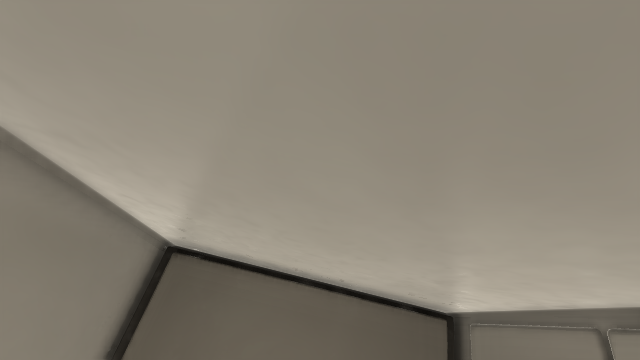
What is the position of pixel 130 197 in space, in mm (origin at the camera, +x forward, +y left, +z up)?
(347, 250, -23)

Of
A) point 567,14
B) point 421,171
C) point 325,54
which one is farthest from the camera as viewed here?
point 421,171

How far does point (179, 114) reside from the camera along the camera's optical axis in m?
0.16

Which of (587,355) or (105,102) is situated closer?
(105,102)

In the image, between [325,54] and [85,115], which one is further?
[85,115]

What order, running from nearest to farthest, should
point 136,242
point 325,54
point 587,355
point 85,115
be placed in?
1. point 325,54
2. point 85,115
3. point 587,355
4. point 136,242

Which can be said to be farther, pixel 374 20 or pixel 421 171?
pixel 421 171

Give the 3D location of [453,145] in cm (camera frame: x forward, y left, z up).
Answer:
(13.4, -6.8, 1.7)

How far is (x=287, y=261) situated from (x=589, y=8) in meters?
0.49

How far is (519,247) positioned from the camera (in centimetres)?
22.3

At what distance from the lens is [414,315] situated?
22.64 inches

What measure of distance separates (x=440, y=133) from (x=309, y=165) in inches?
3.34

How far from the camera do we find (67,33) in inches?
4.89

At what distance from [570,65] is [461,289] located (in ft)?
1.28

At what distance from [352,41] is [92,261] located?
0.49 meters

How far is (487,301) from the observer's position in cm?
43.0

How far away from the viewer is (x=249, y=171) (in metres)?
0.21

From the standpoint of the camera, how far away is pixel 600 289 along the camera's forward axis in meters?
0.27

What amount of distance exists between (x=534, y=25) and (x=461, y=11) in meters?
0.02

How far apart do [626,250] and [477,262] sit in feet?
0.36

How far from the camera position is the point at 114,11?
4.26 inches

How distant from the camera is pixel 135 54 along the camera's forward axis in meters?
0.13

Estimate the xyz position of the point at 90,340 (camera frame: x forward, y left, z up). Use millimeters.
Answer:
(432, 376, -263)
